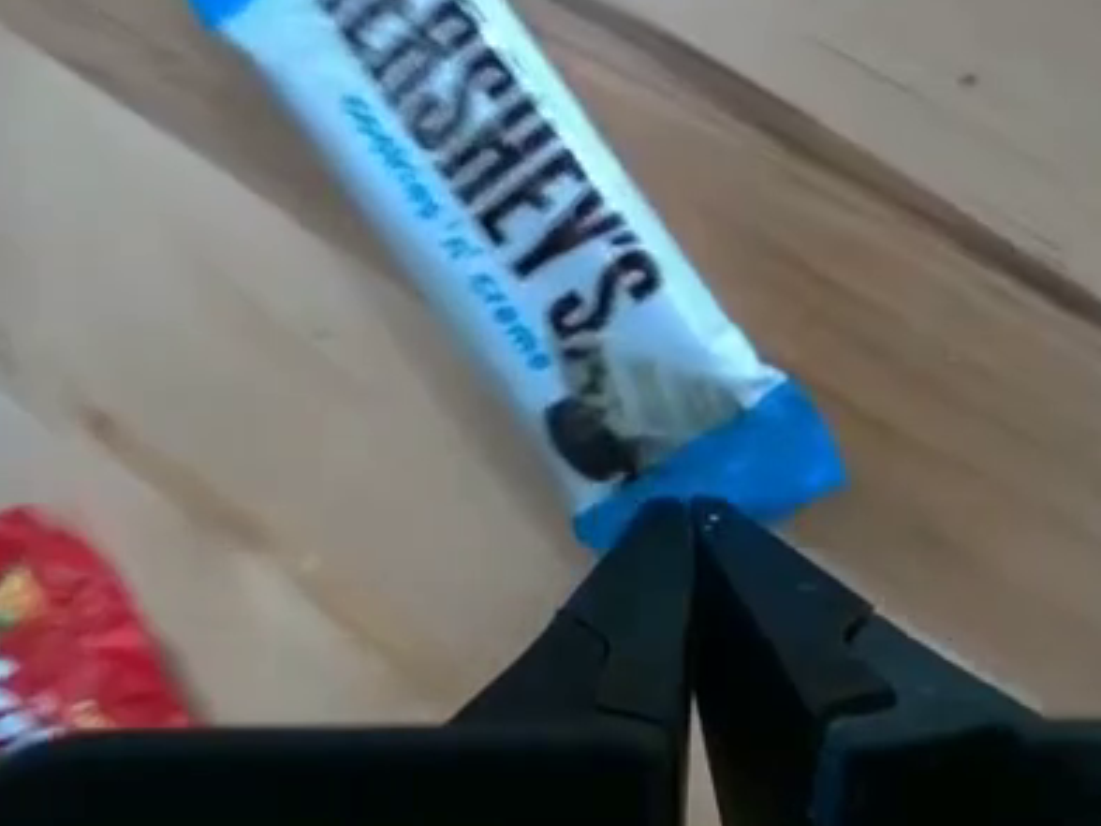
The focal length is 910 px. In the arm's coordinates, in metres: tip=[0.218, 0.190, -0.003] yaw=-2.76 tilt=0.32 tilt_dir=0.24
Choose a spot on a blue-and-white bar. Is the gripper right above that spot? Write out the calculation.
Blue-and-white bar: pixel (509, 231)
Where the gripper would land: (713, 505)
Error right in the image: about -0.022 m
Error up in the image: about 0.036 m
Image right, in the arm's axes = (cos(yaw), sin(yaw)) = (cos(-2.76), sin(-2.76)) = (-0.928, -0.372)
Image up, in the arm's axes = (-sin(yaw), cos(yaw)) = (0.372, -0.928)
Move = error right * image right + error up * image up = -0.022 * (-0.928, -0.372) + 0.036 * (0.372, -0.928) = (0.034, -0.025) m
New position = tip + move = (0.218, 0.190) + (0.034, -0.025) = (0.252, 0.165) m
Distance to move = sqrt(0.034^2 + (-0.025)^2) = 0.042 m
Lined up (within 0.02 m)? 0.042 >= 0.02, so no
